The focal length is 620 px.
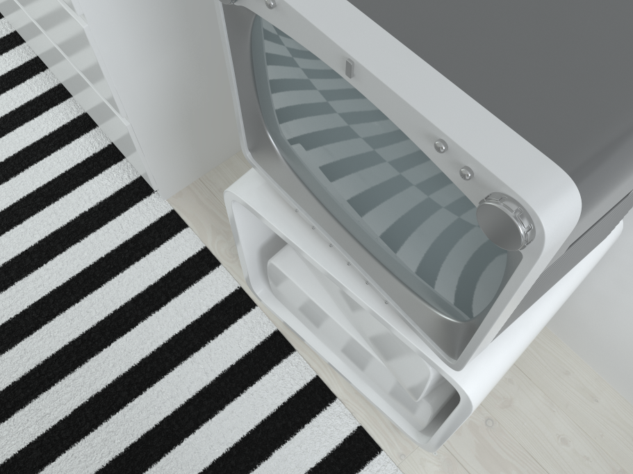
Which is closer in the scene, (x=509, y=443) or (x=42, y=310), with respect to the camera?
(x=509, y=443)

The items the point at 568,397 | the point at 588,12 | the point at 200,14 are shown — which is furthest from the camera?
the point at 568,397

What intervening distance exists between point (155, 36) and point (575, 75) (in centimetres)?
80

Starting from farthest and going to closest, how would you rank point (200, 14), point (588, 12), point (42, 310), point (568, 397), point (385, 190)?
1. point (42, 310)
2. point (568, 397)
3. point (200, 14)
4. point (385, 190)
5. point (588, 12)

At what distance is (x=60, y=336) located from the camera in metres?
1.27

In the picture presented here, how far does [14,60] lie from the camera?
165cm

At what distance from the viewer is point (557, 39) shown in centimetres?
50

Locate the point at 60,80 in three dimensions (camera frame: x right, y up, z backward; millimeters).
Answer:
(-641, 390, -1533)

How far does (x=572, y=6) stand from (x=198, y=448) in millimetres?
978

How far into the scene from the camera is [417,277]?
0.69 meters

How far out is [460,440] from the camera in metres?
1.17

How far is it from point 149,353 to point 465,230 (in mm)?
883

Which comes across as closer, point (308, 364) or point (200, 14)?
point (200, 14)

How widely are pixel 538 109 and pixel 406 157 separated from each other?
13 cm

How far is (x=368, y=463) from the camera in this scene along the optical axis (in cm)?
115

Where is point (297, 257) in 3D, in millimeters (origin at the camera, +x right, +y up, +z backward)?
(-32, -35, -1059)

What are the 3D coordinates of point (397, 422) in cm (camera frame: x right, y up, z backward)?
(14, -33, -109)

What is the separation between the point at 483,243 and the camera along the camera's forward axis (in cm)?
54

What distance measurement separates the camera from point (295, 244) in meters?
0.83

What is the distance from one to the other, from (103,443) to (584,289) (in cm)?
93

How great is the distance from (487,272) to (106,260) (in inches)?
39.5

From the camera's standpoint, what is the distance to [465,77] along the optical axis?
0.48m

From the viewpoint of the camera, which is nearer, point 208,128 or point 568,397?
point 568,397
